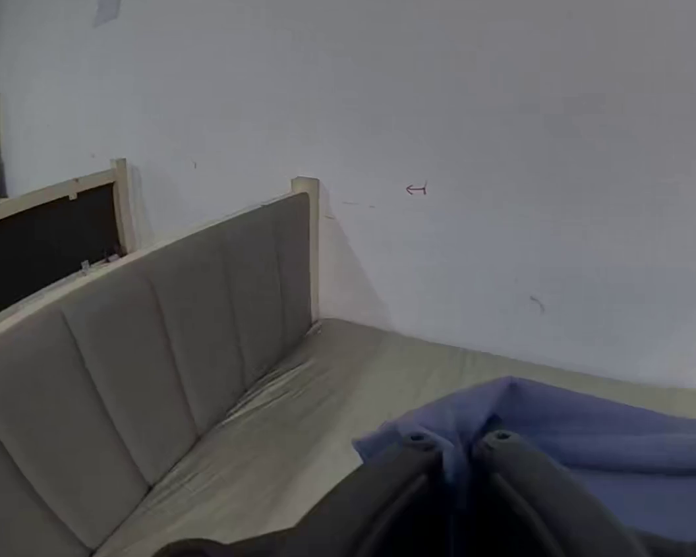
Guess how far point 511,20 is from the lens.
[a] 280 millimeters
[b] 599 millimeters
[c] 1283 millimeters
[b]
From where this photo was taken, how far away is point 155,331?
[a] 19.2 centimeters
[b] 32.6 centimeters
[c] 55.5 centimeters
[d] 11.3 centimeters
[c]
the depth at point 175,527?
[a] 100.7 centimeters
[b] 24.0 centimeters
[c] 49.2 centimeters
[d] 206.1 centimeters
[c]
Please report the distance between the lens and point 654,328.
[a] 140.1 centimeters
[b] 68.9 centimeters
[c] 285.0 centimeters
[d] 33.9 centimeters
[b]
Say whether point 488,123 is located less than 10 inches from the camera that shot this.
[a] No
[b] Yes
[a]
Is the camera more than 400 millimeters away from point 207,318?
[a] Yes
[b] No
[a]
